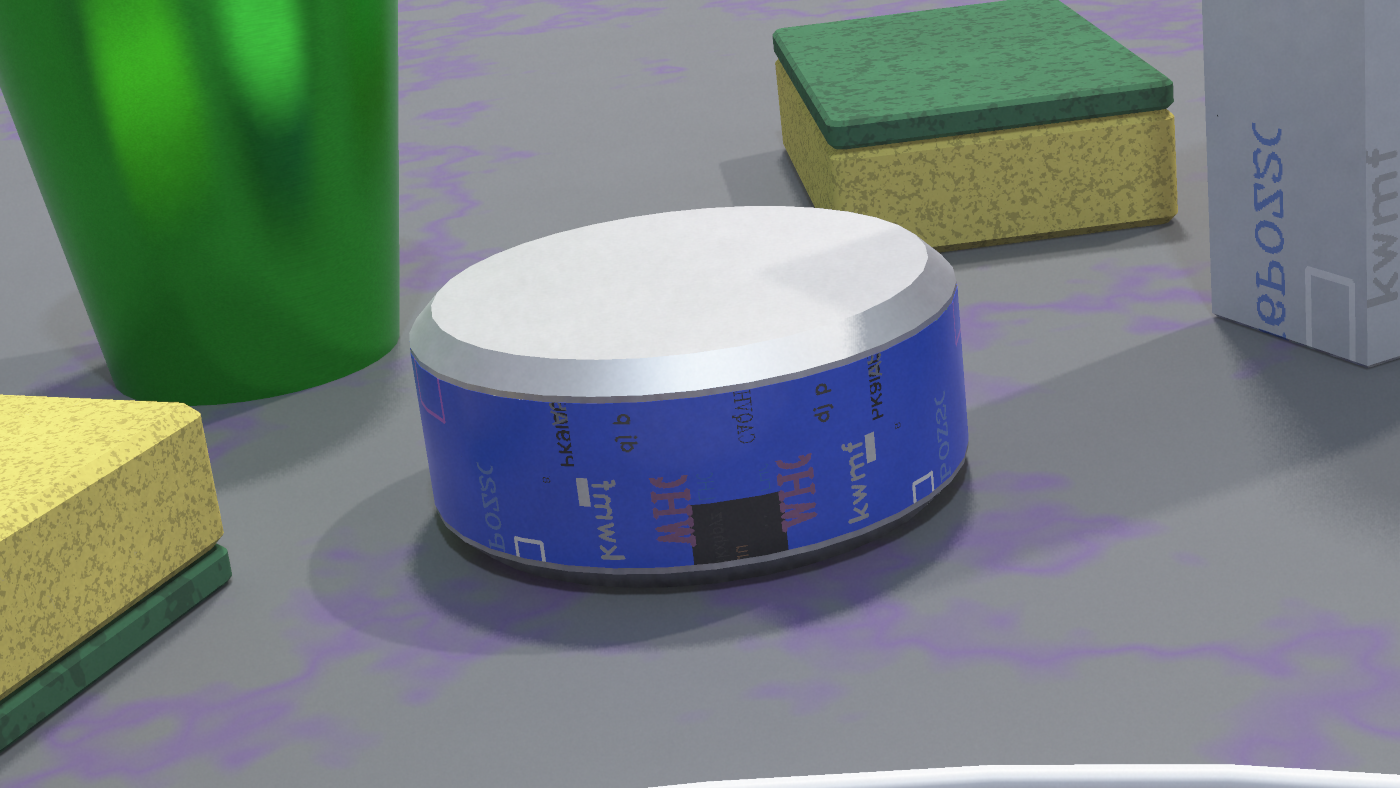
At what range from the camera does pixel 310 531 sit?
35.4 centimetres

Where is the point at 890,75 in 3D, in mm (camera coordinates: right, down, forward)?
(42, -70, 484)

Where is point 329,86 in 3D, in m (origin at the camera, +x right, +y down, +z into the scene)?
(-0.067, -0.056, 0.402)

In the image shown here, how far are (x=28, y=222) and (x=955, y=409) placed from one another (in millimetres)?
325

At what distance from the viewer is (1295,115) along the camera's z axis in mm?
370

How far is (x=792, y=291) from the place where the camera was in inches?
12.93

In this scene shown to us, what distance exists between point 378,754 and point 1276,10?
0.195m

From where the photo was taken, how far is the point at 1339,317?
1.222ft

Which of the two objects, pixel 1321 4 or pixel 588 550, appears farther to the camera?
pixel 1321 4

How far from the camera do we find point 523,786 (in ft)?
0.883

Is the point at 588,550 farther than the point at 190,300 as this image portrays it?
No

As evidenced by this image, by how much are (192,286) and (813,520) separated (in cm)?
14.8

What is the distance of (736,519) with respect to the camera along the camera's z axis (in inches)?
12.24

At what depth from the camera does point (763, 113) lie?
60.1 centimetres

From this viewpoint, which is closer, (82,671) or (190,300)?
(82,671)

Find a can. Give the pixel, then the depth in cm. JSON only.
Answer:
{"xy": [692, 394], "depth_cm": 30.4}

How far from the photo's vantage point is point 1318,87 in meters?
0.363

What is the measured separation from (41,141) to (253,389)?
59 millimetres
